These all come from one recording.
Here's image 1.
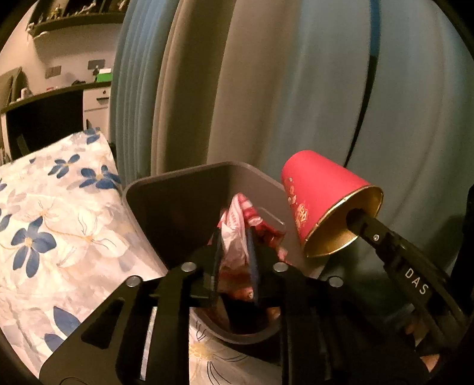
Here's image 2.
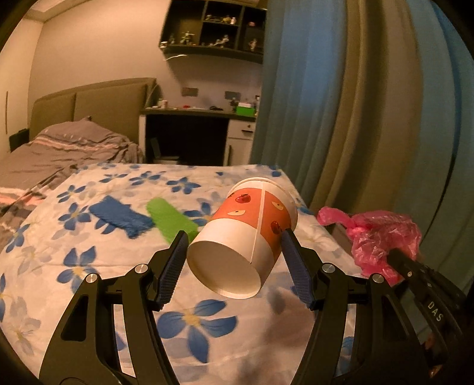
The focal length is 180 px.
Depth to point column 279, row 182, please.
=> Approx. 606 millimeters
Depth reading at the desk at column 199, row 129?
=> Approx. 1424 millimeters
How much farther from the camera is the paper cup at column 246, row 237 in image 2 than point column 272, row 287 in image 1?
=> 33 millimeters
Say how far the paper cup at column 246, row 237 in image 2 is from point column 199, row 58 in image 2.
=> Approx. 1967 millimeters
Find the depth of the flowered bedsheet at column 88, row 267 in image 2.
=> Approx. 202 millimeters
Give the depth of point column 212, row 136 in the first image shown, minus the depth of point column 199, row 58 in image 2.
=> -1107 millimeters
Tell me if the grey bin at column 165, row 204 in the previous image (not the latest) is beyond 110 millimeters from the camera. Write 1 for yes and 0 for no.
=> 1
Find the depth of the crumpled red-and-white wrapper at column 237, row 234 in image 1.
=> Approx. 111 millimeters
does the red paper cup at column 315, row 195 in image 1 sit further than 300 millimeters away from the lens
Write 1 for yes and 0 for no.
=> 0
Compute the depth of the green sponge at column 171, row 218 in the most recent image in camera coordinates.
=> Approx. 326 millimeters
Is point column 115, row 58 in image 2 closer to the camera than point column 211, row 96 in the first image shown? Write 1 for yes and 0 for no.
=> 0
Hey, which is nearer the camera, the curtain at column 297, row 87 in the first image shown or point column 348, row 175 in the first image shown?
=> Point column 348, row 175 in the first image shown
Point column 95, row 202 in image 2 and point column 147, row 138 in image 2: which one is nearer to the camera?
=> Point column 95, row 202 in image 2
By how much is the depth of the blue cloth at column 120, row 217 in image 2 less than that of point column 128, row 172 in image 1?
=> 325 millimeters
